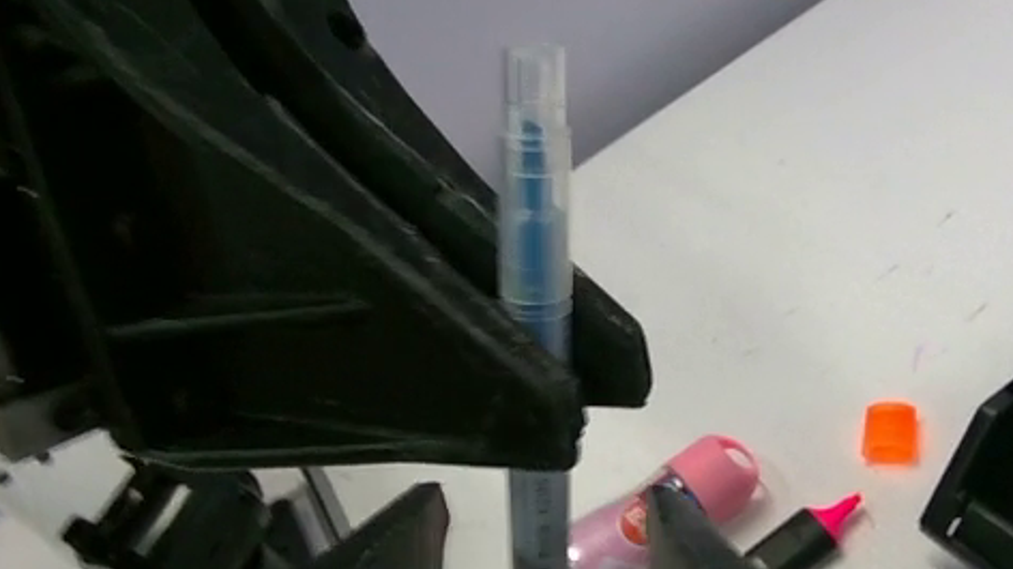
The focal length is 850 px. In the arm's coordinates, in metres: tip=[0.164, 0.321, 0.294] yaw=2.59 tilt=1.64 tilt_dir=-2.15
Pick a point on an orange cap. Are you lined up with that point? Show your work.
Orange cap: pixel (891, 421)
Spot straight below the gripper: (541, 507)
Offset right in the image ≈ 0.082 m
Offset up in the image ≈ 0.216 m
Image right, in the arm's axes = (cos(yaw), sin(yaw)) = (cos(2.59), sin(2.59)) = (-0.852, 0.524)
Image up, in the arm's axes = (-sin(yaw), cos(yaw)) = (-0.524, -0.852)
Move = offset right × image right + offset up × image up = 0.082 × (-0.852, 0.524) + 0.216 × (-0.524, -0.852) = (-0.183, -0.141) m
Goal = tip + move = (0.164, 0.321) + (-0.183, -0.141) = (-0.019, 0.180) m
Distance to move = √((-0.183)² + (-0.141)²) = 0.231 m
Lined up (within 0.02 m)? 0.231 ≥ 0.02, so no
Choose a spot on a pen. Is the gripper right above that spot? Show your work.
Pen: pixel (535, 239)
Spot straight below the gripper: (541, 507)
Offset right in the image ≈ 0.021 m
Offset up in the image ≈ 0.001 m
Image right, in the arm's axes = (cos(yaw), sin(yaw)) = (cos(2.59), sin(2.59)) = (-0.852, 0.524)
Image up, in the arm's axes = (-sin(yaw), cos(yaw)) = (-0.524, -0.852)
Move = offset right × image right + offset up × image up = 0.021 × (-0.852, 0.524) + 0.001 × (-0.524, -0.852) = (-0.018, 0.010) m
Goal = tip + move = (0.164, 0.321) + (-0.018, 0.010) = (0.146, 0.331) m
Distance to move = √((-0.018)² + 0.010²) = 0.021 m
Lined up (within 0.02 m)? 0.021 ≥ 0.02, so no
